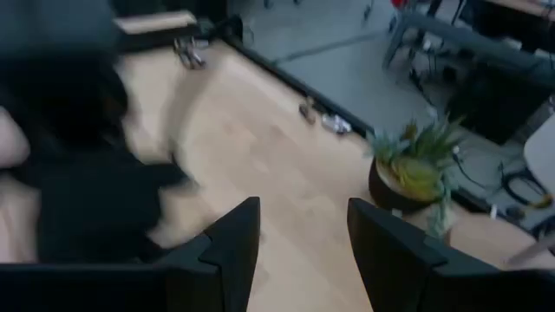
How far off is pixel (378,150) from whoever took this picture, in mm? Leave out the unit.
375
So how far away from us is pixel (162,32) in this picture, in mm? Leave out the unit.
683
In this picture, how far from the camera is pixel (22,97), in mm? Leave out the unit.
129
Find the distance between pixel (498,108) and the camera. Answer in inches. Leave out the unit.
78.9
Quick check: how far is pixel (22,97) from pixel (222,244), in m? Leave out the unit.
0.133
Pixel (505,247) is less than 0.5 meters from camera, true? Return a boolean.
true
